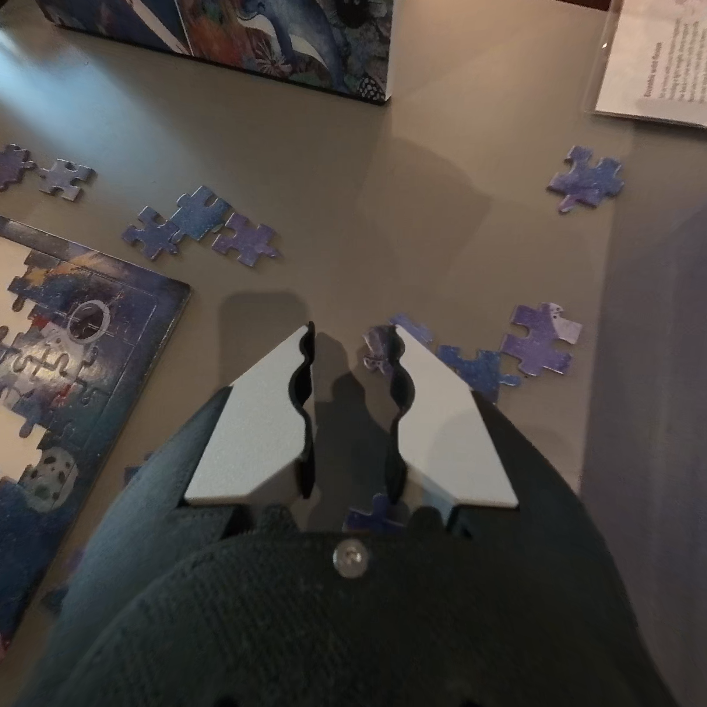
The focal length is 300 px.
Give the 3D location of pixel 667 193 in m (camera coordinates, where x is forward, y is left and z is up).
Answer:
(0.155, -0.163, 0.083)

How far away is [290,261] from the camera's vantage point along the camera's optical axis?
0.573ft

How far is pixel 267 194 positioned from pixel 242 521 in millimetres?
186

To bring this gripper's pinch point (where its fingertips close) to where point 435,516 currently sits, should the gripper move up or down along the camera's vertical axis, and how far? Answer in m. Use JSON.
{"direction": "down", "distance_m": 0.047}

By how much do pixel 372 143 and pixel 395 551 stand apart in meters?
0.212

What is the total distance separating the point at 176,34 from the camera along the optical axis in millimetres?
208

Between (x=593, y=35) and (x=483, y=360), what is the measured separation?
0.213 metres

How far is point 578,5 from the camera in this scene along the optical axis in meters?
0.185

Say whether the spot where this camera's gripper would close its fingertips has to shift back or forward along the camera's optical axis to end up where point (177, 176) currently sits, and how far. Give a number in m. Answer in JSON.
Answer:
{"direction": "forward", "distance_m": 0.046}

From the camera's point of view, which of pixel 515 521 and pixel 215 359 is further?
pixel 215 359

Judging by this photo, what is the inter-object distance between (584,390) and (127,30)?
1.276ft

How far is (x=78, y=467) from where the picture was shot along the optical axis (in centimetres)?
16.4

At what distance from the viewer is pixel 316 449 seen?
5.92 inches

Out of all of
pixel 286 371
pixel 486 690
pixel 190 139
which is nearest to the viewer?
pixel 486 690

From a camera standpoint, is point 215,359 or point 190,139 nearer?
point 215,359

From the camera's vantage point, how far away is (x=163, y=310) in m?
0.178

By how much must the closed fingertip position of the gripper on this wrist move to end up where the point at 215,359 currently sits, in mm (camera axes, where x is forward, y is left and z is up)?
(15, 78, -18)

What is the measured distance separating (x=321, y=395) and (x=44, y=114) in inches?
12.18

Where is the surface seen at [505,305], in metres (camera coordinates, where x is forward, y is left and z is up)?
(0.154, -0.079, 0.025)

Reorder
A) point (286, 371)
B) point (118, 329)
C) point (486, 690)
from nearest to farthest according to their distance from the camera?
point (486, 690) → point (286, 371) → point (118, 329)

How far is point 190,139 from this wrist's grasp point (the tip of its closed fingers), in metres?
0.181

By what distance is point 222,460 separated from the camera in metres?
0.071

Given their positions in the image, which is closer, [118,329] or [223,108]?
[118,329]

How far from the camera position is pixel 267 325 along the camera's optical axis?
168 millimetres

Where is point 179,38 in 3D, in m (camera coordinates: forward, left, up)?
(0.209, 0.123, 0.222)

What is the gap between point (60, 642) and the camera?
44 mm

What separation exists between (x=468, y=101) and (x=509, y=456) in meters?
0.213
